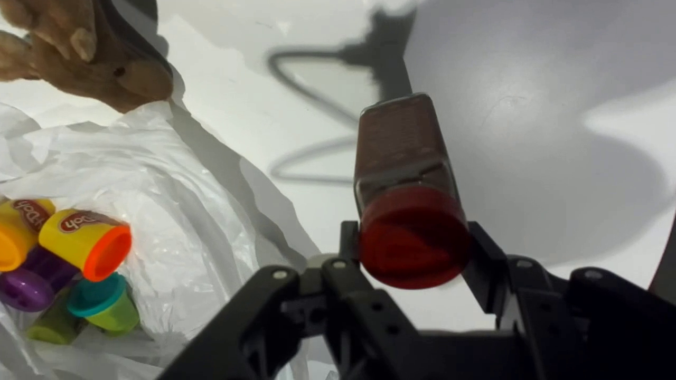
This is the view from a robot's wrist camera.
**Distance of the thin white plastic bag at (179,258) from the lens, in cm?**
approximately 36.1cm

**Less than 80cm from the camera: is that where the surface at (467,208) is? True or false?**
true

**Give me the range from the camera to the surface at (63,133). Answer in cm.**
approximately 27.7cm

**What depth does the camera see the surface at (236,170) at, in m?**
approximately 0.313m

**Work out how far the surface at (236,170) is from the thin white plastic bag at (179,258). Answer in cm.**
approximately 11.4cm

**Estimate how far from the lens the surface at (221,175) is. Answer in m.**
approximately 0.318m

